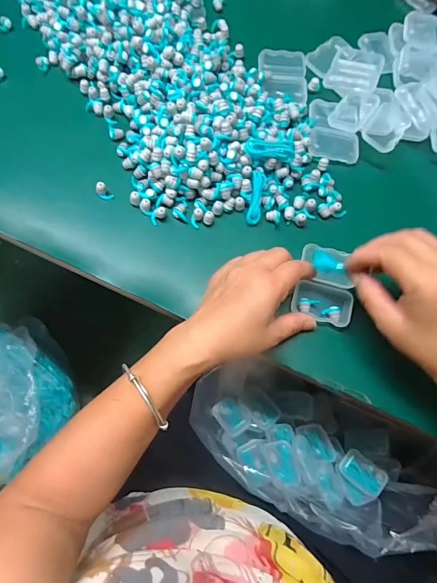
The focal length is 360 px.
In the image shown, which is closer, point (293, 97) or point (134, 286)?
point (134, 286)

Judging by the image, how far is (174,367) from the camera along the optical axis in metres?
0.287

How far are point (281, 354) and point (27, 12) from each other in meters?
0.504

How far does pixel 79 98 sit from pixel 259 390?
42.9cm

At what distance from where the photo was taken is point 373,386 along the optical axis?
34.6 centimetres

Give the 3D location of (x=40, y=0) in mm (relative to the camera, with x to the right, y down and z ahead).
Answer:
(-215, -345, 434)

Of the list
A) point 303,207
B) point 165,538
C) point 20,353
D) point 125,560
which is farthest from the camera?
point 20,353

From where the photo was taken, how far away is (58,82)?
16.87 inches

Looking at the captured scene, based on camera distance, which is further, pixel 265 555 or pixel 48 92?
pixel 48 92

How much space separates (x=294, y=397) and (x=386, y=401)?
16.9 centimetres

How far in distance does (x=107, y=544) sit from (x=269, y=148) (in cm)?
41.6

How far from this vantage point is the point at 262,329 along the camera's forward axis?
12.00 inches

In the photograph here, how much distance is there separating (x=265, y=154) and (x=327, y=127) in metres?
0.092

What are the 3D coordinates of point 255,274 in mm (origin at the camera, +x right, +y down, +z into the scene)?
(29, -13, 308)

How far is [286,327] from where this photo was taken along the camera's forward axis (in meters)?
0.326

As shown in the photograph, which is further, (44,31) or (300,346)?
(44,31)

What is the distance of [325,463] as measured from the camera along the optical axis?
0.480m

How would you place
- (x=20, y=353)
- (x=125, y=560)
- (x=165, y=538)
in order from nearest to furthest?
(x=125, y=560)
(x=165, y=538)
(x=20, y=353)

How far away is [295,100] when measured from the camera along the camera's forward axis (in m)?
0.431

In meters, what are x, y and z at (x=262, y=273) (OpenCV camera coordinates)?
(0.035, -0.013, 0.310)

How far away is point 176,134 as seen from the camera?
0.369m

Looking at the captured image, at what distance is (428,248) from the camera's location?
0.283m

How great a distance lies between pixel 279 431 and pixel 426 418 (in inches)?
7.92
